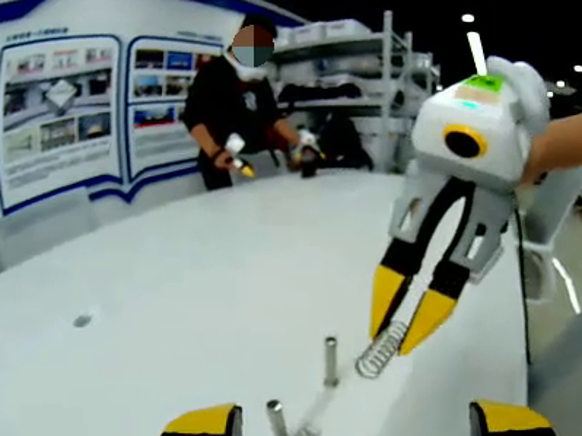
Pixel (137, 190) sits 216.6 cm from the camera.
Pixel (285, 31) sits 257.9 cm from the camera.
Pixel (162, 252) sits 66.7 cm from the camera.
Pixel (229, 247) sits 67.6 cm from the camera.
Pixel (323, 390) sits 27.6 cm from the camera.
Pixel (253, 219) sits 87.8 cm from the camera.
